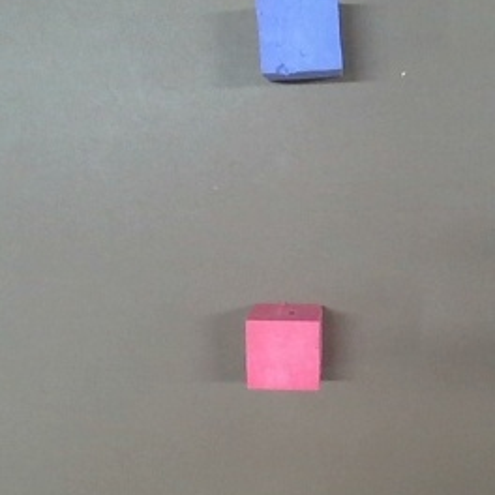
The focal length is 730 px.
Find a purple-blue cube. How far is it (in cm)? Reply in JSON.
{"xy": [300, 17], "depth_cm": 54.1}
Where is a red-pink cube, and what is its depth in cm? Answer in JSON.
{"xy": [284, 332], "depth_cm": 58.7}
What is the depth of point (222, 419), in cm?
66.6
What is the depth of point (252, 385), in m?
0.600
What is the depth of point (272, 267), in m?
0.635
